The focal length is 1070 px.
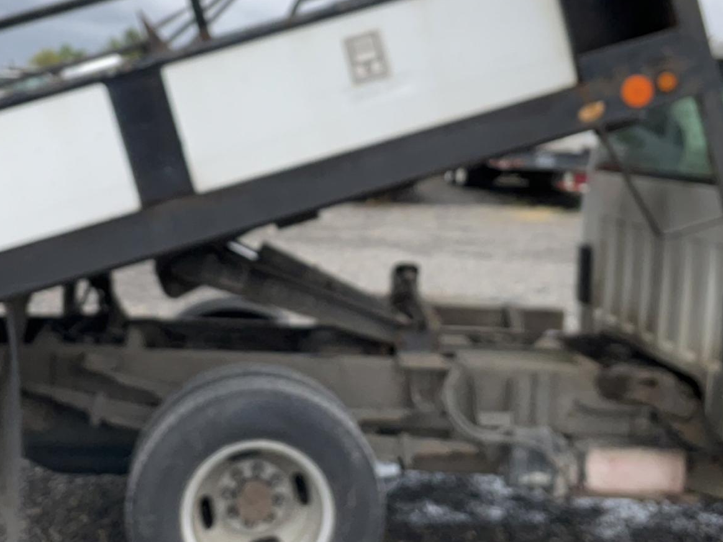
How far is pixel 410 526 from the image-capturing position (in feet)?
16.7

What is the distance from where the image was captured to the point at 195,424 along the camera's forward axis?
377 centimetres

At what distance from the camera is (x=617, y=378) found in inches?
172

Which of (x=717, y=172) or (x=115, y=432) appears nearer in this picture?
(x=717, y=172)

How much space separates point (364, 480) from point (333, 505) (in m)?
0.15

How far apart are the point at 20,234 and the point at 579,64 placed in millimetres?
1988

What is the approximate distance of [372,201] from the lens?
19.3m

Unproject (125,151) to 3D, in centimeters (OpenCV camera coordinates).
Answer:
(-79, -40, 354)

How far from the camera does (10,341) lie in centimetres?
391

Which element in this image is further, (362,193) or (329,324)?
(329,324)

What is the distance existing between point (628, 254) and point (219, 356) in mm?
2035

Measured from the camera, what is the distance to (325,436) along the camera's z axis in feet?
12.5

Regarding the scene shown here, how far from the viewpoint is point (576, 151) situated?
17.8m

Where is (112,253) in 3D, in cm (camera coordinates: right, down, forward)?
(-85, -6, 360)

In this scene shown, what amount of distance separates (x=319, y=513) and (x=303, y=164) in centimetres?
128

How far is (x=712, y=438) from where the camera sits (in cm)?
434

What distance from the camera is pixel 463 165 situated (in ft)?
12.2

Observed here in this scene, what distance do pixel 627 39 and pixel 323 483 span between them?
1969 millimetres

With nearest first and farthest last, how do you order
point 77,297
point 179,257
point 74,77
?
point 74,77
point 179,257
point 77,297

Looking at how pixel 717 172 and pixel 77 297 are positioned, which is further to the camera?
pixel 77 297

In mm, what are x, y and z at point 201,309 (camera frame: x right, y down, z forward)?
(-866, 209, 5767)

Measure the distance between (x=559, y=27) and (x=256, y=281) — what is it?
1599 millimetres

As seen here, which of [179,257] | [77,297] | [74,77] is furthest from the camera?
[77,297]
